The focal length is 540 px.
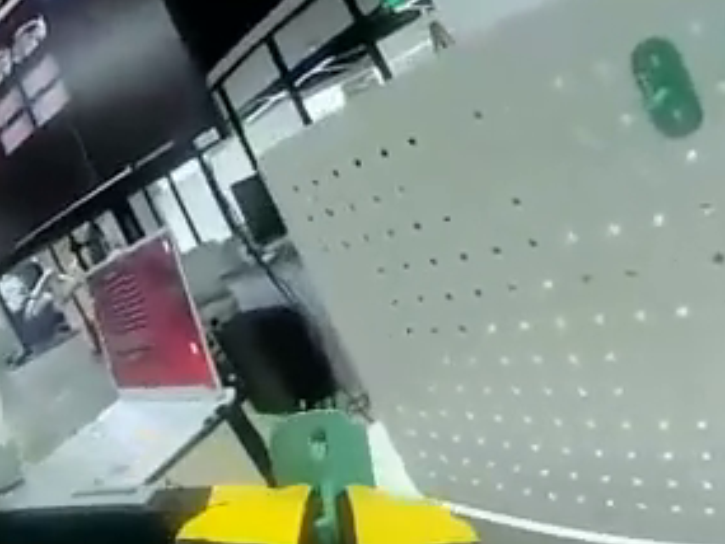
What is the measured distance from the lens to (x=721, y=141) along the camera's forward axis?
7.73 inches

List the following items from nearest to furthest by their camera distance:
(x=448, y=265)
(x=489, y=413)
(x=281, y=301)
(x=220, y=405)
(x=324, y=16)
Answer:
(x=448, y=265) < (x=489, y=413) < (x=220, y=405) < (x=281, y=301) < (x=324, y=16)

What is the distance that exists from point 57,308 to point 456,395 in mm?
4785

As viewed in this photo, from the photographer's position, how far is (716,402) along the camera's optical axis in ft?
0.82

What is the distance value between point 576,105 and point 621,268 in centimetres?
8.8

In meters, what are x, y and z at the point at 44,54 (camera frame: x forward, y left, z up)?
(0.590, 0.425, 0.290)

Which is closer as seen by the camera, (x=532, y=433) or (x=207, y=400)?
(x=532, y=433)

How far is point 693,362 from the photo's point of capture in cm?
25.3

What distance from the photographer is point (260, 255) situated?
308.4cm

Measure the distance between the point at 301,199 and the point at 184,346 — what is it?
408 millimetres

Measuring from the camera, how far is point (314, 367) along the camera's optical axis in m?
2.74

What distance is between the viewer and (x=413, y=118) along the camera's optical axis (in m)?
0.31

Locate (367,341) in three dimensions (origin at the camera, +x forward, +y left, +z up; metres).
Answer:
(0.449, -0.005, -0.058)

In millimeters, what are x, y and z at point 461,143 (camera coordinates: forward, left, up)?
(296, -57, 72)

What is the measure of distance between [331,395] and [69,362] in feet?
8.26

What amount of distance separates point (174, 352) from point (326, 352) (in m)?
2.05

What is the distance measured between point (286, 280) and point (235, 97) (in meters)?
3.30

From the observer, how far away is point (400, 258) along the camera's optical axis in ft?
1.23

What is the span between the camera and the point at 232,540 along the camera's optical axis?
79 millimetres

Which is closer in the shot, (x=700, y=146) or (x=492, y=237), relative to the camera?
(x=700, y=146)

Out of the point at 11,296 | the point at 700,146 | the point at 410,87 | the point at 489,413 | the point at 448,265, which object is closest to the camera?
the point at 700,146

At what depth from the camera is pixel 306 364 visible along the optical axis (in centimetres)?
273.4

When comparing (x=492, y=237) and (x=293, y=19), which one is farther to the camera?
(x=293, y=19)
